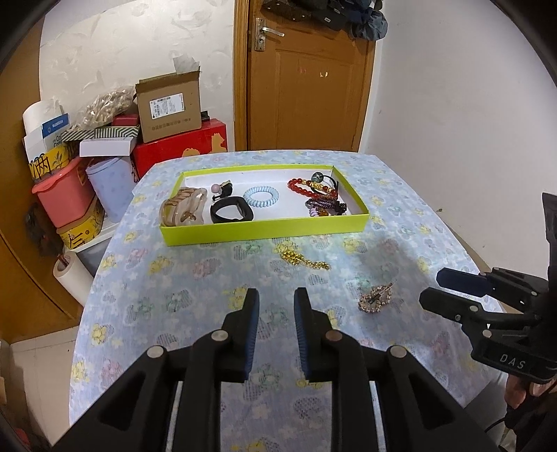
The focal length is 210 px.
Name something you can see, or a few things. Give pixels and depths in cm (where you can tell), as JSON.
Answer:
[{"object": "blue coil hair tie", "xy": [261, 196]}, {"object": "rhinestone double-heart clip", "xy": [376, 297], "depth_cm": 20.7}, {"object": "gold chain", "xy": [303, 259]}, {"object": "black band", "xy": [232, 209]}, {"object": "wooden door", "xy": [306, 77], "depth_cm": 87.7}, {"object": "pink tub", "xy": [64, 195]}]

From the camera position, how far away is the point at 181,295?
209 mm

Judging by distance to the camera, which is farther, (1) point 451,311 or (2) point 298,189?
(2) point 298,189

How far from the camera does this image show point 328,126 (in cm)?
116.2

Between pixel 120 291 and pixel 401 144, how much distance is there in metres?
1.538

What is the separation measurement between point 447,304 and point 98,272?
38.0 centimetres

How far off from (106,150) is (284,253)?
712mm

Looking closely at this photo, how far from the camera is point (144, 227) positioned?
0.283 meters

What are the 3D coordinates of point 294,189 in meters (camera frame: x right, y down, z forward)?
(0.032, -0.084, 0.355)

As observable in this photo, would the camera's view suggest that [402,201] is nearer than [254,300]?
No

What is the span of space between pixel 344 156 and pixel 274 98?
65.6 centimetres

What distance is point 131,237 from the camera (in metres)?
0.266

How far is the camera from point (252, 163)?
43.9 centimetres

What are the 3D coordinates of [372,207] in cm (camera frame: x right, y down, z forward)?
(16.7, -5.4, 34.0)

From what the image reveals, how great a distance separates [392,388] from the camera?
0.050m

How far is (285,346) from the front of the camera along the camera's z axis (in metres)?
0.177

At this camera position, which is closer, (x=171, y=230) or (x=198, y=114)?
(x=171, y=230)

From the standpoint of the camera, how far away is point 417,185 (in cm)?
114.2
